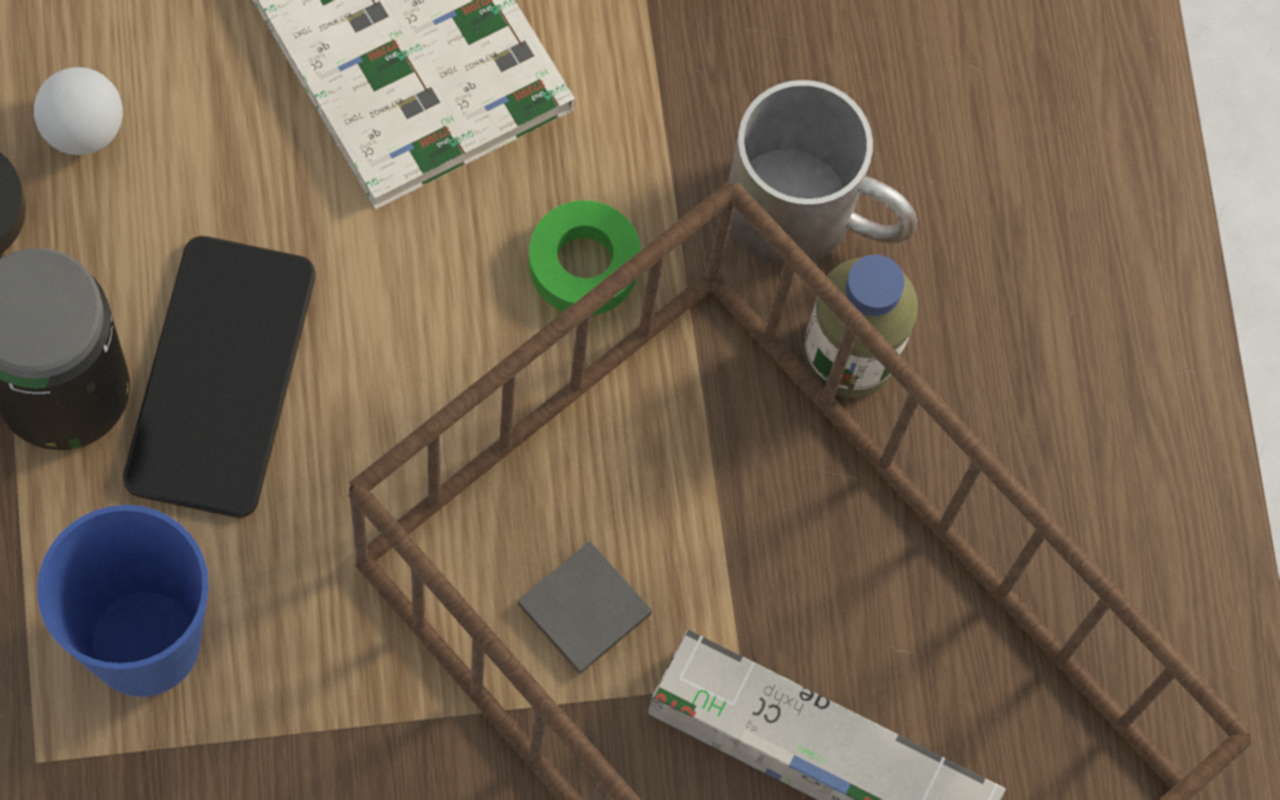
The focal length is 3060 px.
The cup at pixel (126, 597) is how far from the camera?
1.7 m
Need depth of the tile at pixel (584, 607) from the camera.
1.7 m
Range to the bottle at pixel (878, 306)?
1.6 m
